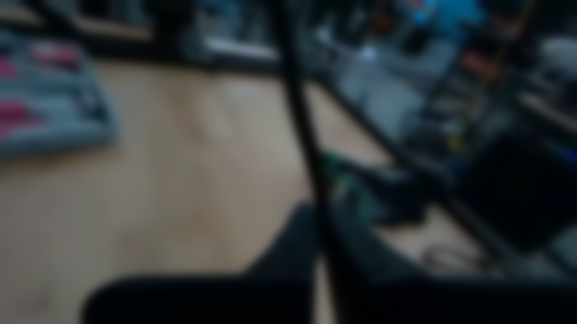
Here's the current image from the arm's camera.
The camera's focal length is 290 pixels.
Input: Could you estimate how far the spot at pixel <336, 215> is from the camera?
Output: 9.0 centimetres
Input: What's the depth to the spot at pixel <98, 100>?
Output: 38.5 centimetres
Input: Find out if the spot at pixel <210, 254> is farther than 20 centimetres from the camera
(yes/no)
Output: yes
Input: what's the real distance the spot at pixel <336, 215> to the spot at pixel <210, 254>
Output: 23.7 centimetres
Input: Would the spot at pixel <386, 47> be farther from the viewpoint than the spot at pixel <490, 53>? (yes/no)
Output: yes
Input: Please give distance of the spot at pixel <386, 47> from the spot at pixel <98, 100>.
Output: 563.0 centimetres
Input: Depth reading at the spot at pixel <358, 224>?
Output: 8.4 centimetres
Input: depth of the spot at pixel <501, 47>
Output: 220.0 centimetres
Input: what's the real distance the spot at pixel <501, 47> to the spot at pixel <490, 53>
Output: 14.1 centimetres
